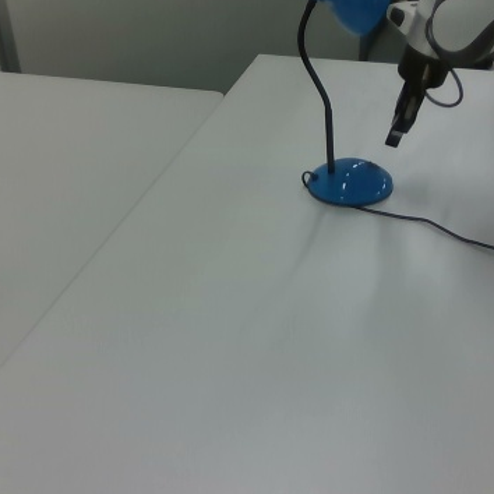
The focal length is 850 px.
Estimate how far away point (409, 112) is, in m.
1.293
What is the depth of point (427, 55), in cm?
123.6
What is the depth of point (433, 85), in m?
1.278
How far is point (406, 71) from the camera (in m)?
1.277
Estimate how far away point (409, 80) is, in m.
1.279
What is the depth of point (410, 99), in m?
1.295
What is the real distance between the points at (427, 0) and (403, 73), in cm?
11.5
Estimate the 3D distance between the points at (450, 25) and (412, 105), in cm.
21.8
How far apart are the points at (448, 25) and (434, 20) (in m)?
0.026
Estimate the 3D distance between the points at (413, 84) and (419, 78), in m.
0.012
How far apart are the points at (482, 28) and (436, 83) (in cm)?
21.3
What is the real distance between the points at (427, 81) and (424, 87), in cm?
1.0
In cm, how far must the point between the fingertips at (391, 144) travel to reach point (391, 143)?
1.8
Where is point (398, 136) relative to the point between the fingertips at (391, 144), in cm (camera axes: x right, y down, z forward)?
0.5, -0.9, -2.9
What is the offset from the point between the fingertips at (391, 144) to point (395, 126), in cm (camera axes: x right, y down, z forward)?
-0.9, -1.7, -7.0
